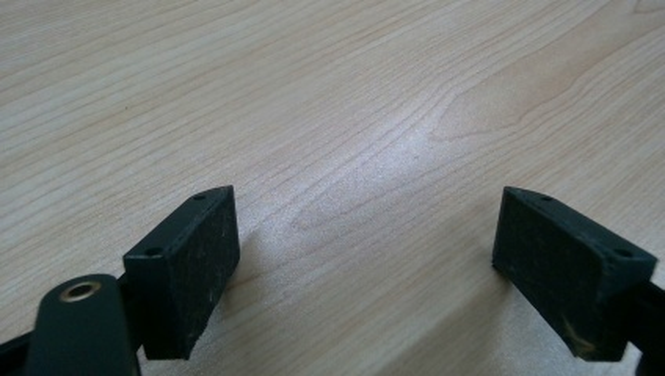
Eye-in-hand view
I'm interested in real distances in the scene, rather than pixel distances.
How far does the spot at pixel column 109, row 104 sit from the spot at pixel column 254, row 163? roughly 6.7 centimetres
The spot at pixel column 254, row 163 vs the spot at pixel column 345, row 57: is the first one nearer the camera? yes
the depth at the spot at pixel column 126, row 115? roughly 13.1 centimetres
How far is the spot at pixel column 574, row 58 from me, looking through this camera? roughly 14.5 centimetres
